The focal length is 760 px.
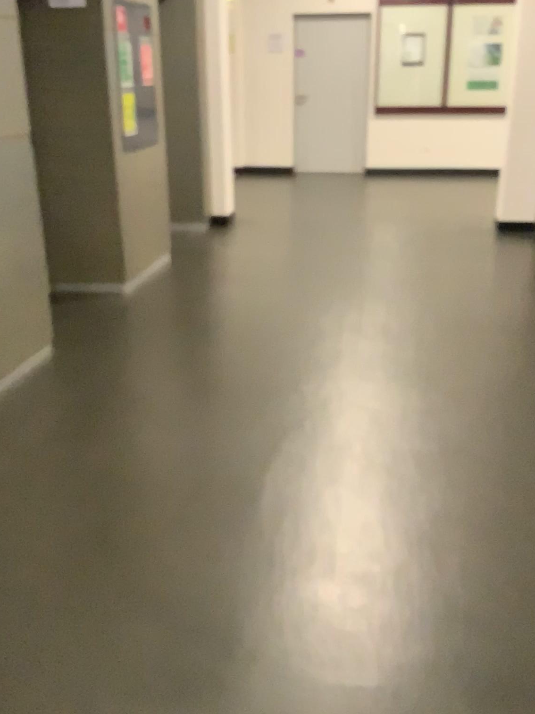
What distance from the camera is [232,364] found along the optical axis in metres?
3.82

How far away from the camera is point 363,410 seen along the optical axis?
3284mm

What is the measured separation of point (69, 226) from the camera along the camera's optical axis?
4.85 metres

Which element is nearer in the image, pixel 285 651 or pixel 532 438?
pixel 285 651

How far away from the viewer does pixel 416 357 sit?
3849mm

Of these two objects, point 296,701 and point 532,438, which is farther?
point 532,438

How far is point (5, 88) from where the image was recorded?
3236mm

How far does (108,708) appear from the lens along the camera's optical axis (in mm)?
1768

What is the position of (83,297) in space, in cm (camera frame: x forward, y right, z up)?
(488, -117, 38)

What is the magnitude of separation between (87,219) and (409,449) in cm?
280

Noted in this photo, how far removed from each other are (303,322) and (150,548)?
2.27 m

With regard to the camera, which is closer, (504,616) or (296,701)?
(296,701)

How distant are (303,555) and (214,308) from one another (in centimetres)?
258

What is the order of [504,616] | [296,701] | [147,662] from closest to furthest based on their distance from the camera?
[296,701] < [147,662] < [504,616]

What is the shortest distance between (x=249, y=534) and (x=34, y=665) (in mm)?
772

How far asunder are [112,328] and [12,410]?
3.68 feet

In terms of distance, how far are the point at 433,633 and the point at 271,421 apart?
1.37 meters

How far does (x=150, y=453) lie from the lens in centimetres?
295

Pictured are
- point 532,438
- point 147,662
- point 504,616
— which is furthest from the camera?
point 532,438

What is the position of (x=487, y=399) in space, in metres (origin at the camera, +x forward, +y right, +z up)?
(3.37, 0.98, -0.19)

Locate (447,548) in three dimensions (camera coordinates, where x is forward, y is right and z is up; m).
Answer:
(2.34, 0.56, -0.59)

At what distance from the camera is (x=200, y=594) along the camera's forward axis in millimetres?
2148

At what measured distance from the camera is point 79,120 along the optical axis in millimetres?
4693
